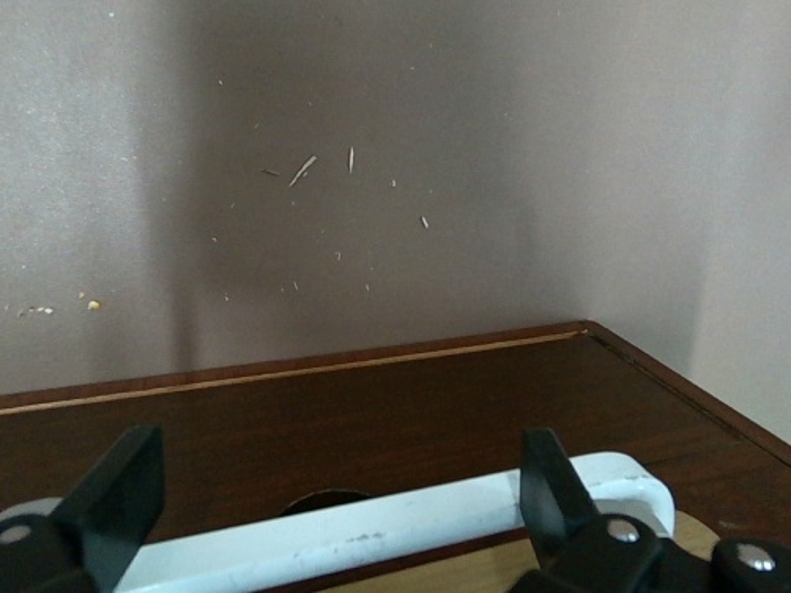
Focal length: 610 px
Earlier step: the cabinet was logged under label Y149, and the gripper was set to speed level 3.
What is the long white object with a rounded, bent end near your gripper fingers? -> It looks like a white bar-shaped handle.
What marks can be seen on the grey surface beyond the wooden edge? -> Scattered pale flecks and slivers
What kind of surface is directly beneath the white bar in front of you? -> A dark brown wooden surface
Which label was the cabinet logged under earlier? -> The cabinet was logged under label Y149.
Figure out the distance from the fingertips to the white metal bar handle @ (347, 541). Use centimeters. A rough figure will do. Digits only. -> 3
